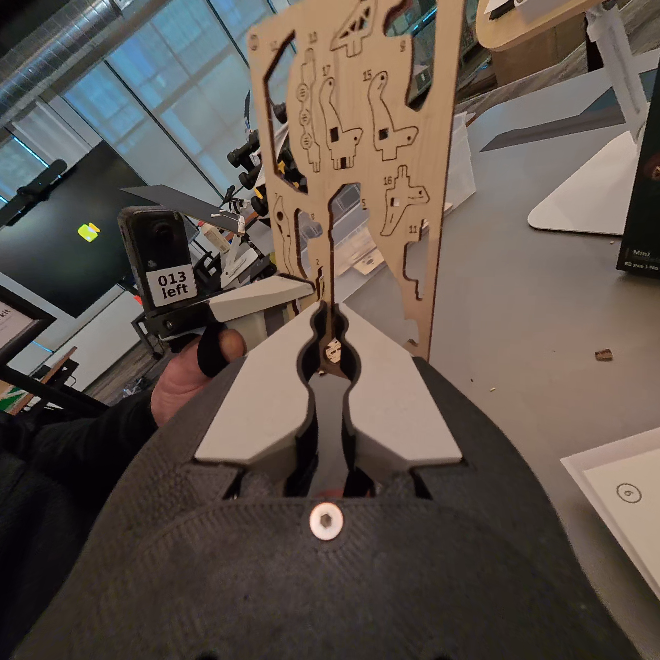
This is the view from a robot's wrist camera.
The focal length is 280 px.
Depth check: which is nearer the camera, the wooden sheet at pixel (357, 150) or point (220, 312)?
The wooden sheet at pixel (357, 150).
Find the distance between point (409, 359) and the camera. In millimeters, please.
94 millimeters.
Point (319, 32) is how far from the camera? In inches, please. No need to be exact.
4 inches.
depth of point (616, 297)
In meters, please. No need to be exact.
0.20 meters.
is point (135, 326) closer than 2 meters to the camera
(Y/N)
N.
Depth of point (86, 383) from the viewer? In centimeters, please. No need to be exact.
408 centimeters.
